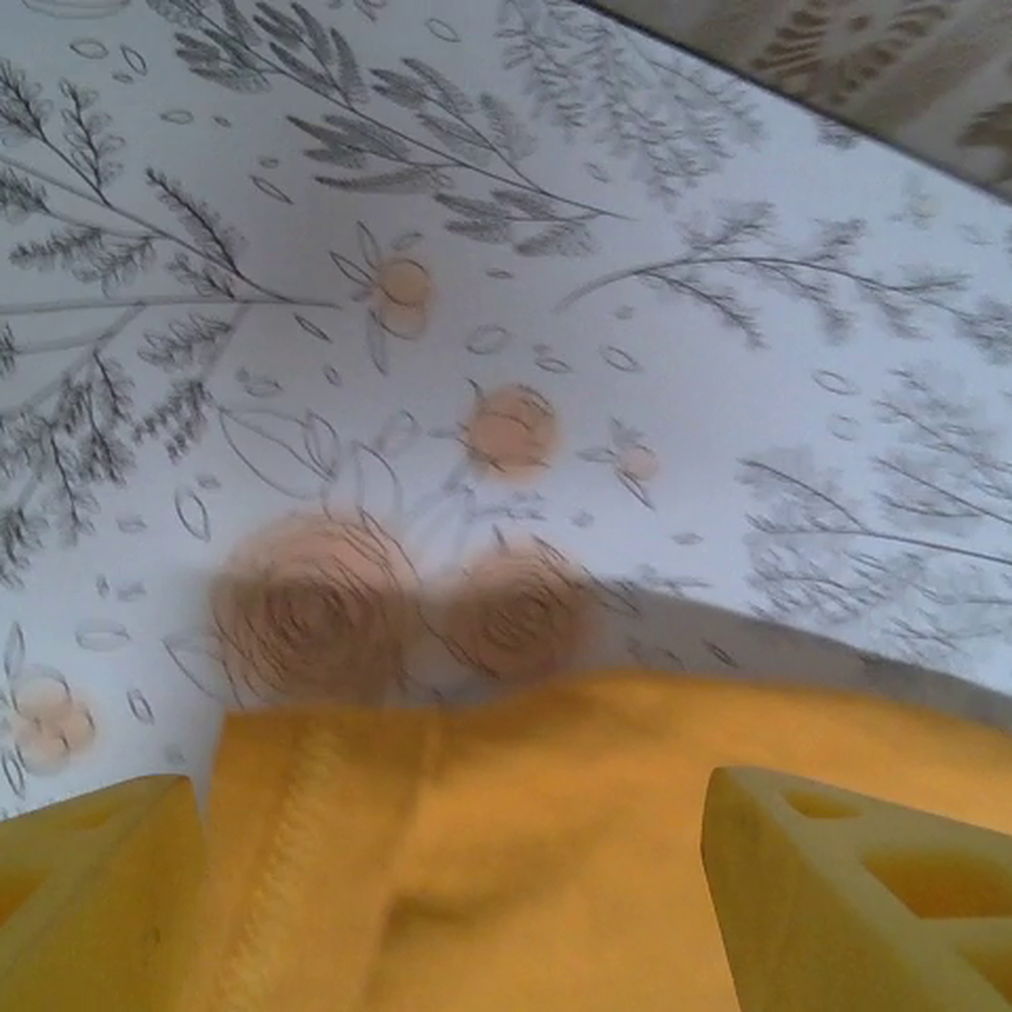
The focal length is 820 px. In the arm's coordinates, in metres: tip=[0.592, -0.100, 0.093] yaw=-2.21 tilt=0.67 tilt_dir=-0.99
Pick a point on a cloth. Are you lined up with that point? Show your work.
Cloth: at (494, 854)
Going straight down, the gripper lands at: (382, 760)
Offset right in the picture ≈ 0.021 m
Offset up in the picture ≈ -0.018 m
Picture right, in the arm's axes = (cos(yaw), sin(yaw)) = (cos(-2.21), sin(-2.21)) = (-0.597, -0.803)
Picture up, in the arm's axes = (-sin(yaw), cos(yaw)) = (0.803, -0.597)
Move = offset right × picture right + offset up × picture up = 0.021 × (-0.597, -0.803) + (-0.018) × (0.803, -0.597) = (-0.027, -0.006) m
Goal = tip + move = (0.592, -0.100) + (-0.027, -0.006) = (0.565, -0.106) m
Distance to move = √((-0.027)² + (-0.006)²) = 0.028 m
Lined up (within 0.02 m)? 0.028 ≥ 0.02, so no
